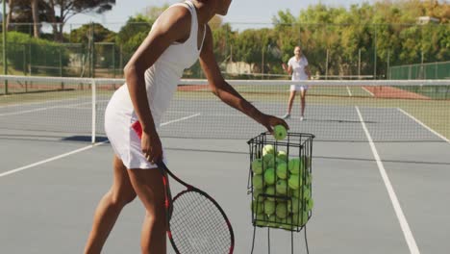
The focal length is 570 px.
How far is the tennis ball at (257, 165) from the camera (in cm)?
260.7
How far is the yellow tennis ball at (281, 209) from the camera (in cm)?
258.4
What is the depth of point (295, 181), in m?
2.54
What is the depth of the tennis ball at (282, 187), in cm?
255.7
